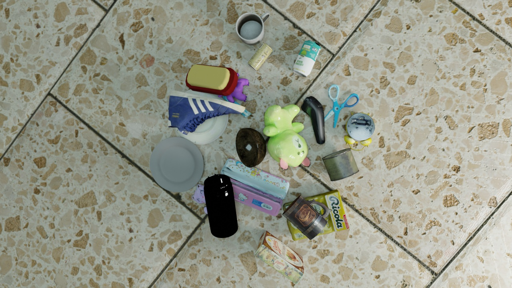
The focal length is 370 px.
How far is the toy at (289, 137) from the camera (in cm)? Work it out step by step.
Edges: (274, 105), (286, 169)
Real size ≈ 19.6 cm
Apparent size = √((286 − 274)² + (169 − 105)²) = 65 px
Distance = focal length × real size ÷ apparent size = 370 × 19.6 ÷ 65 = 111.6 cm
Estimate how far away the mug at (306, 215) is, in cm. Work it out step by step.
Edges: (291, 203), (322, 231)
Real size ≈ 12.4 cm
Apparent size = √((322 − 291)² + (231 − 203)²) = 42 px
Distance = focal length × real size ÷ apparent size = 370 × 12.4 ÷ 42 = 109.2 cm
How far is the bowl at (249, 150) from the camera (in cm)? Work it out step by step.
Edges: (250, 128), (250, 167)
Real size ≈ 12.1 cm
Apparent size = 167 − 128 = 39 px
Distance = focal length × real size ÷ apparent size = 370 × 12.1 ÷ 39 = 114.8 cm
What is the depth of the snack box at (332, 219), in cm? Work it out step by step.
Edges: (287, 223), (344, 208)
Real size ≈ 18.2 cm
Apparent size = √((344 − 287)² + (223 − 208)²) = 59 px
Distance = focal length × real size ÷ apparent size = 370 × 18.2 ÷ 59 = 114.1 cm
